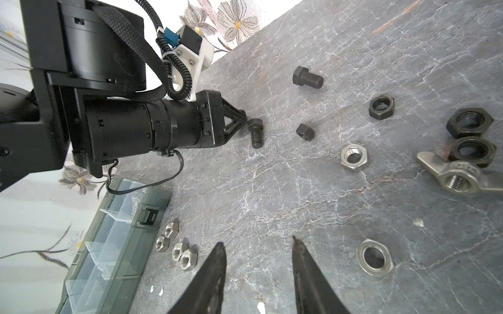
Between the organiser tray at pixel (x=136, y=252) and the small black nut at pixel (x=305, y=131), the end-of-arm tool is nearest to the small black nut.
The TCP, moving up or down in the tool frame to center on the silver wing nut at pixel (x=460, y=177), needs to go 1.6 cm up.
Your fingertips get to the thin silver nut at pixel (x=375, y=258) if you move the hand 9.7 cm to the right, 5.1 cm down and 2.9 cm forward.
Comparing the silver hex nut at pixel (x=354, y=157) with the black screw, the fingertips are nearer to the silver hex nut.
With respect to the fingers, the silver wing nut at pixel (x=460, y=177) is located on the right.
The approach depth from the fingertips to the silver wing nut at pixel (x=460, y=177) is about 4.0 cm.
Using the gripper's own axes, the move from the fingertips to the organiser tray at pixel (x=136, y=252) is 21.3 cm to the left, 20.7 cm down and 14.6 cm forward.
